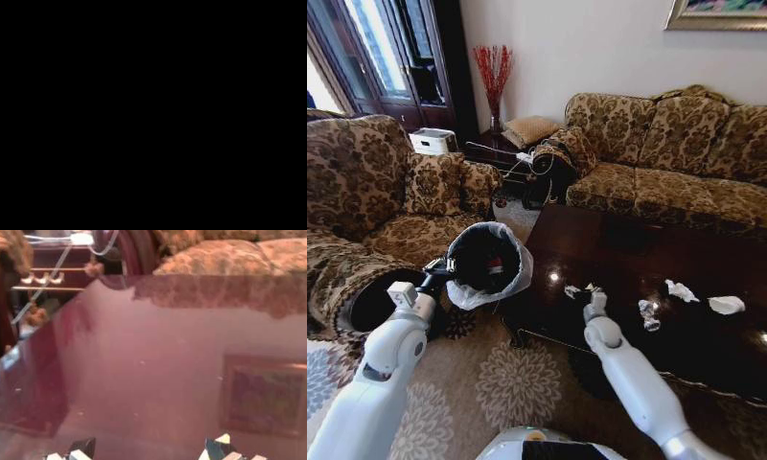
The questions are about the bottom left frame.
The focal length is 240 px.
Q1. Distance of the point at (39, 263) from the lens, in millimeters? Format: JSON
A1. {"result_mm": 1424}

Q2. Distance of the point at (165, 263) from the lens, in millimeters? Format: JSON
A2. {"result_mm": 1198}

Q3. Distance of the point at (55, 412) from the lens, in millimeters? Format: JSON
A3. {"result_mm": 291}

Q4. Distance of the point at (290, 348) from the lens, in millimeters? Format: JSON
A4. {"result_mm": 400}

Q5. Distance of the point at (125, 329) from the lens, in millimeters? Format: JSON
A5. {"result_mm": 476}

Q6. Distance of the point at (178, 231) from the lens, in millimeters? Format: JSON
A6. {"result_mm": 1281}

